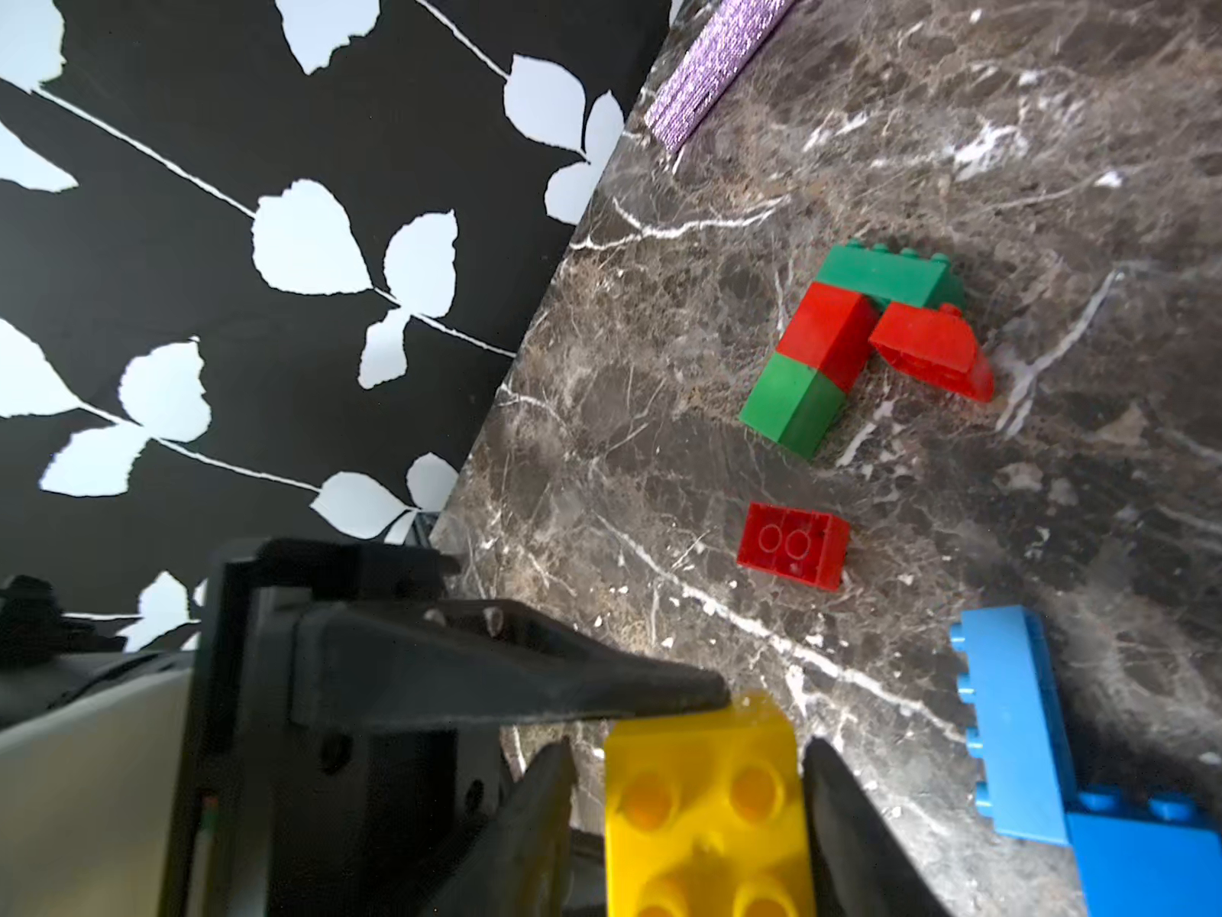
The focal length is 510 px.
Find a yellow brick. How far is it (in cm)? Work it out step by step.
Position in the image: (706, 810)
Edges: (606, 814), (802, 804)
Span in the image = √((802 − 606)² + (814 − 804)²) = 196 px
True span ≈ 3.1 cm
Depth = focal length × true span / span in the image = 510 × 3.1 / 196 = 8.1 cm
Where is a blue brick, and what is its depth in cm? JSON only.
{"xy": [1022, 746], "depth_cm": 16.1}
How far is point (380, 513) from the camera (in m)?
0.627
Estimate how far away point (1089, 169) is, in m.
0.219
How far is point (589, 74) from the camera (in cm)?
55.4
